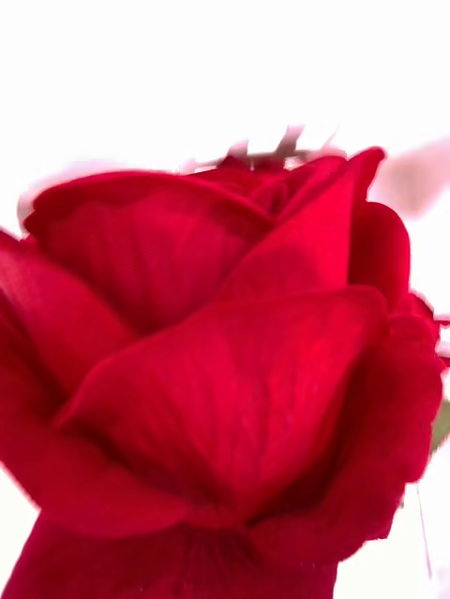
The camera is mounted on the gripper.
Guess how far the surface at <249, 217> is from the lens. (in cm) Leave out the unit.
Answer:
8.5
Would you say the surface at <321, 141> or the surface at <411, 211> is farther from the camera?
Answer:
surface at <411, 211>
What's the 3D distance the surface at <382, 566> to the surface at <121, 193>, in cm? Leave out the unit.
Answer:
30.0
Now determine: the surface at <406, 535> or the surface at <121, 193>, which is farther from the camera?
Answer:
surface at <406, 535>
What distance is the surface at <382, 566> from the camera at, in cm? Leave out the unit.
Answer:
25.2
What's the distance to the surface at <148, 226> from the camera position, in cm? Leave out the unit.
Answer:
8.0
